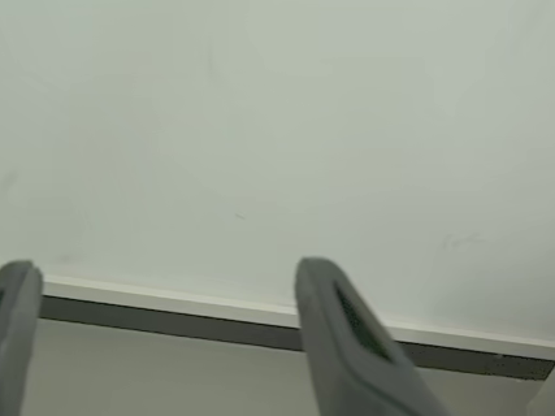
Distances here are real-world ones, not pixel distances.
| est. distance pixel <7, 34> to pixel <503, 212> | 620 mm |
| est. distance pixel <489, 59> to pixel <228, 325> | 443 mm |
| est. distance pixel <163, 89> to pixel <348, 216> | 279 mm |
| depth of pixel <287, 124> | 724 mm |
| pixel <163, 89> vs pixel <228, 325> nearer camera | Pixel <163, 89> |
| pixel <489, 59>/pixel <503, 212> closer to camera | Pixel <489, 59> |
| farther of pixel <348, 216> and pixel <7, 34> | Pixel <348, 216> |
